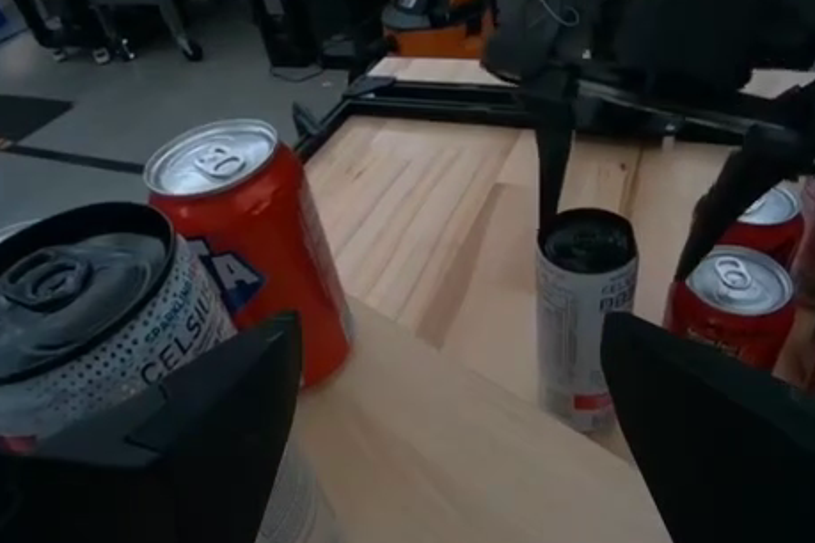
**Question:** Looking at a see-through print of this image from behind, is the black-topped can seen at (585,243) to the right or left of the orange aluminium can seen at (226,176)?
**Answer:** left

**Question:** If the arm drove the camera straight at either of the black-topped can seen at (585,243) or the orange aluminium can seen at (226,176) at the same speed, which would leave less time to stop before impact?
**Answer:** the orange aluminium can

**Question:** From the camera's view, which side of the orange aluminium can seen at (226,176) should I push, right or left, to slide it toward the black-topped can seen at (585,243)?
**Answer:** left

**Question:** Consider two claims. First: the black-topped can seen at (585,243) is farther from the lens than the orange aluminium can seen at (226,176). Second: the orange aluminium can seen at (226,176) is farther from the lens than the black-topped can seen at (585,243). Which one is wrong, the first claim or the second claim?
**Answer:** the second claim

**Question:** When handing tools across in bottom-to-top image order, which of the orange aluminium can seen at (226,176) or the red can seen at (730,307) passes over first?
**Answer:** the red can

